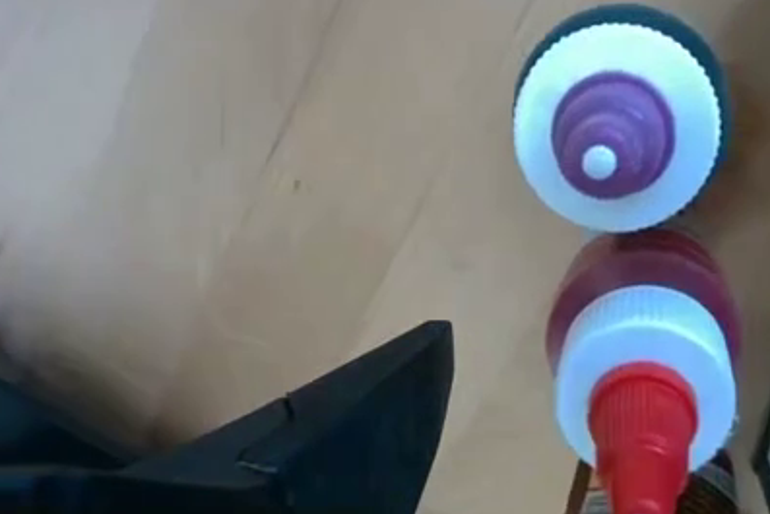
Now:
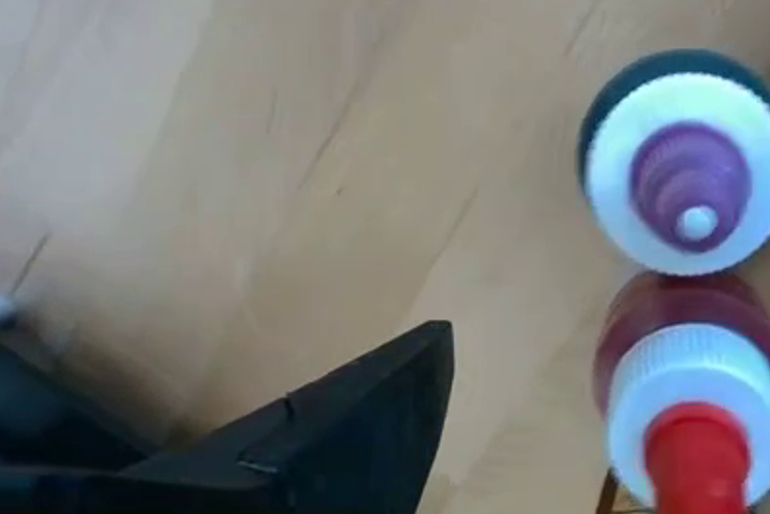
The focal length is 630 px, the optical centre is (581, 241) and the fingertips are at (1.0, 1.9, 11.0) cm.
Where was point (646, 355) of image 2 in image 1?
[589, 318]
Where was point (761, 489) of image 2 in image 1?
[710, 448]
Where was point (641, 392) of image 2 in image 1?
[584, 354]
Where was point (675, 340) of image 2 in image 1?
[619, 301]
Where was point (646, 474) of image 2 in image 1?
[590, 436]
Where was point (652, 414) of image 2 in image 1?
[597, 376]
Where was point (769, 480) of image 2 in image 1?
[718, 438]
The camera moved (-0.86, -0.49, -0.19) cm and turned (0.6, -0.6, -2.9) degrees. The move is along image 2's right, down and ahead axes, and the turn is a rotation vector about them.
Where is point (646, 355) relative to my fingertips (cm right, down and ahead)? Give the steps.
Match in image 1: (589, 318)
Lens distortion: small
Corrected for the turn = (589, 318) rotated by (-0.6, 0.6, 2.9) degrees = (592, 325)
Shift in x = 592 - 646 = -54 px
Pixels from centre = 592 - 581 = 11 px
Depth = (focal length * move right - pixels from centre * move ahead) / shift = (630 * (-0.86) - 11 * (-0.19)) / (-54) = (-541.8 - (-2.09)) / (-54) = -539.71 / (-54) = 10.0 cm
Right of the camera = (x - centre x) * depth / focal length = (646 - 581) * 10.0 / 630 = 1.0 cm
Down from the camera = (y - centre y) * depth / focal length = (355 - 241) * 10.0 / 630 = 1.8 cm
Offset = (right, down, depth) - fingertips = (1.0, 1.8, 10.0) - (1.0, 1.9, 11.0) = (0.0, -0.1, -1.0) cm
Would closing now pinch that exact spot? yes
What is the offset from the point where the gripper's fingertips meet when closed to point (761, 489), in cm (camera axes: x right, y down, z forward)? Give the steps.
Match in image 1: (710, 448)
Lens distortion: small
Corrected for the turn = (710, 448) rotated by (-0.6, 0.6, 2.9) degrees = (706, 462)
Shift in x = 706 - 761 = -55 px
Pixels from centre = 706 - 581 = 125 px
Depth = (focal length * move right - pixels from centre * move ahead) / shift = (630 * (-0.86) - 125 * (-0.19)) / (-55) = (-541.8 - (-23.75)) / (-55) = -518.05 / (-55) = 9.4 cm
Right of the camera = (x - centre x) * depth / focal length = (761 - 581) * 9.4 / 630 = 2.7 cm
Down from the camera = (y - centre y) * depth / focal length = (489 - 241) * 9.4 / 630 = 3.7 cm
Offset = (right, down, depth) - fingertips = (2.7, 3.7, 9.4) - (1.0, 1.9, 11.0) = (1.7, 1.8, -1.6) cm
Would closing now pinch that exact spot? maybe
